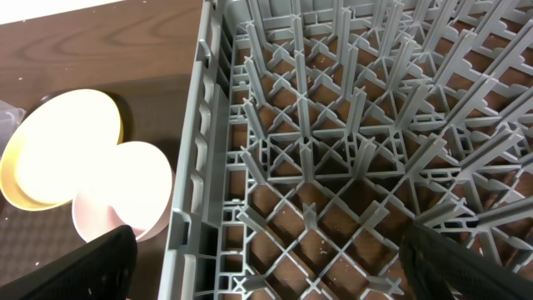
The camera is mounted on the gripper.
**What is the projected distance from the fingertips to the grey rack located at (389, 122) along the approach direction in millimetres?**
226mm

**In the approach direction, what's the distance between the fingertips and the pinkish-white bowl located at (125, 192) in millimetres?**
208mm

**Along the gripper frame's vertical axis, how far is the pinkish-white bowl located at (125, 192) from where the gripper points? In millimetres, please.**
117mm down

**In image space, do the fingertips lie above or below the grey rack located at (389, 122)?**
below

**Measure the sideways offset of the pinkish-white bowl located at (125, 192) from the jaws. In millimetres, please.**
174mm to the left

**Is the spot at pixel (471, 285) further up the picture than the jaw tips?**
no

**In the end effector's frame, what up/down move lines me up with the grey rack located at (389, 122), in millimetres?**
30mm down

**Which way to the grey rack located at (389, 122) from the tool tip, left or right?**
right

